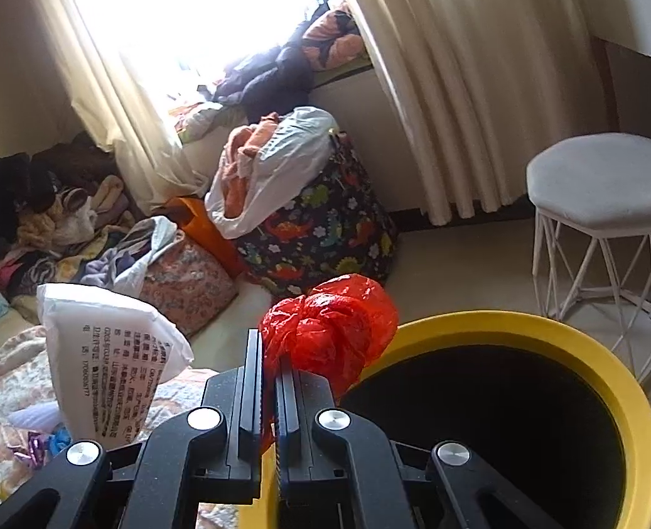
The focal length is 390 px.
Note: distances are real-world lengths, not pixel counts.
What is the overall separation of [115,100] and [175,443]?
70.25 inches

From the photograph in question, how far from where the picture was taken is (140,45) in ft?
4.770

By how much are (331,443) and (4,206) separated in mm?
1878

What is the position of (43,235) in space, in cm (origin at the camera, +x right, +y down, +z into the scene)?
(-123.2, -11.7, 136.5)

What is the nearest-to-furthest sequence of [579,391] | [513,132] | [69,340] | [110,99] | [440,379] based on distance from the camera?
[69,340] → [579,391] → [440,379] → [513,132] → [110,99]

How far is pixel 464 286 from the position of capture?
1.099 m

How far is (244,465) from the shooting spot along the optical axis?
72 millimetres

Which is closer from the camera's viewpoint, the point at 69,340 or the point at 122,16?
the point at 69,340

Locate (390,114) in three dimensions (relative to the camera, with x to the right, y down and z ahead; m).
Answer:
(0.223, -0.481, 1.175)

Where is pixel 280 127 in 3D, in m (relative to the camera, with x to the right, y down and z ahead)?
(-0.127, -0.405, 1.085)

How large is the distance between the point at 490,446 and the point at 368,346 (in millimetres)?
239

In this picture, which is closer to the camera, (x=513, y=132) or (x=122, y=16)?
(x=513, y=132)

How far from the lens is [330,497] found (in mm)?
70

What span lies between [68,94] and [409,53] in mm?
1692

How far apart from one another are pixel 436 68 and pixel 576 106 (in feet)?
1.393

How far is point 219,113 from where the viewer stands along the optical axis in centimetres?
151.8

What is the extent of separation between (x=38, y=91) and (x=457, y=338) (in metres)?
2.900

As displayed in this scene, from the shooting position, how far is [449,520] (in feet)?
0.189

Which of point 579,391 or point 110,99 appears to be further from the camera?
point 110,99

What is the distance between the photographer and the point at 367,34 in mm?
941

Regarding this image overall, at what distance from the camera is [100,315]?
141mm

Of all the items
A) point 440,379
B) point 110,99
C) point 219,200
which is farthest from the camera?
point 110,99

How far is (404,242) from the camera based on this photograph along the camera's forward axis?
4.635 ft
